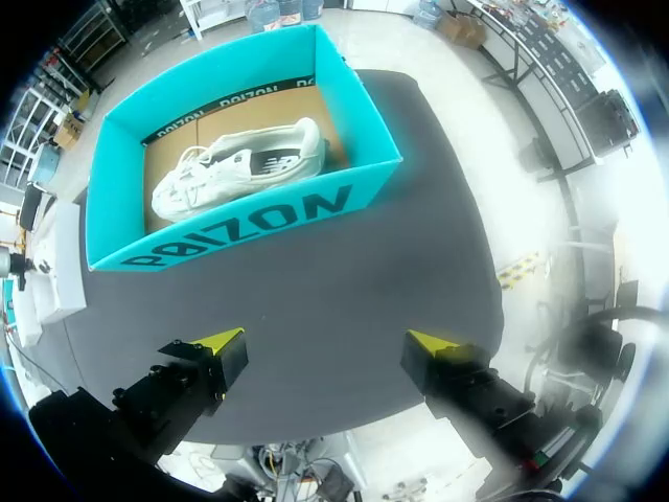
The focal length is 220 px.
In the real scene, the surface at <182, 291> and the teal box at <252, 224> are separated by 20.2 centimetres, point to point.
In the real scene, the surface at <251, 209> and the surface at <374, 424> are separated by 142.3 centimetres, point to point.
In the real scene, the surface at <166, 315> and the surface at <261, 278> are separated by 20.6 centimetres, point to point.
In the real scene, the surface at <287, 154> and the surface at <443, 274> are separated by 31.3 centimetres, point to point.
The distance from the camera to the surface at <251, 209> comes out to 19.9 centimetres.
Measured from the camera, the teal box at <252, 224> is 24.7 centimetres away.
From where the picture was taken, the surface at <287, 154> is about 28.8 centimetres away.
